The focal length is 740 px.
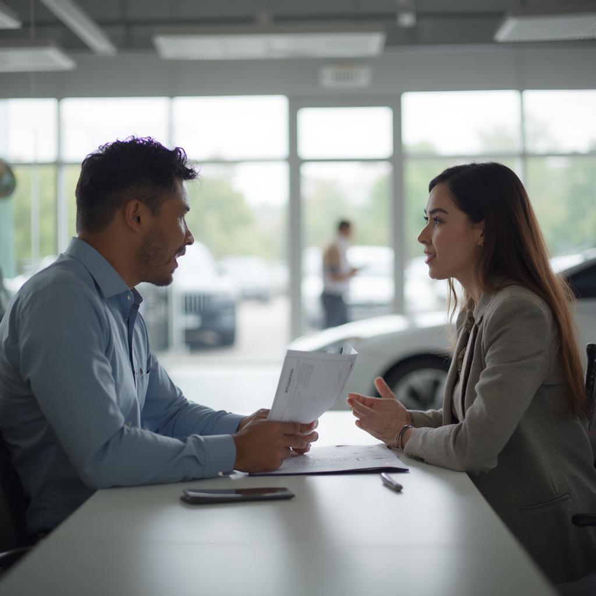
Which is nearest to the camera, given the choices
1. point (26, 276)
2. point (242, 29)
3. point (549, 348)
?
point (549, 348)

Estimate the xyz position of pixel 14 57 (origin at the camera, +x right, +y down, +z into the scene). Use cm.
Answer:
(-240, -204, 630)

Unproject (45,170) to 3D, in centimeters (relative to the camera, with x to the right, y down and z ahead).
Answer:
(-309, -156, 910)

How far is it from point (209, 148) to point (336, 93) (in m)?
1.66

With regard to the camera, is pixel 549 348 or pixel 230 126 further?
pixel 230 126

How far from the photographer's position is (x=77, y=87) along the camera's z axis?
902 centimetres

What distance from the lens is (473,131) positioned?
8938 millimetres

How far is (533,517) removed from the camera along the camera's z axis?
5.82 ft

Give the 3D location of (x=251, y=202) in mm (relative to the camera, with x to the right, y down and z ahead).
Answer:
(-575, -1175, 9125)

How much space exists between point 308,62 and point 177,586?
8.47m

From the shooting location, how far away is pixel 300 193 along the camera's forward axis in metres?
8.95

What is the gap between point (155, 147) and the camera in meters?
1.85

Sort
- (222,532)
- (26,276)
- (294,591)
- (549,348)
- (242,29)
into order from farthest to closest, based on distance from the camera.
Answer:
(26,276) > (242,29) > (549,348) > (222,532) > (294,591)

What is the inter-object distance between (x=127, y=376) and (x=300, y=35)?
477 cm

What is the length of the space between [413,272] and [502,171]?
6.96 meters

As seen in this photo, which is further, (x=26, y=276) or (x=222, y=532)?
(x=26, y=276)

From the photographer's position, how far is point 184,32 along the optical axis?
577cm

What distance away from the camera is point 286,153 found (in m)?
8.98

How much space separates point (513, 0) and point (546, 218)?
2.55 m

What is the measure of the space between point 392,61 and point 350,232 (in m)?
2.09

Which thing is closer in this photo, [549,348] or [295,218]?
[549,348]

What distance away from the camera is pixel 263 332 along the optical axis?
360 inches

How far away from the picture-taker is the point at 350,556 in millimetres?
1123
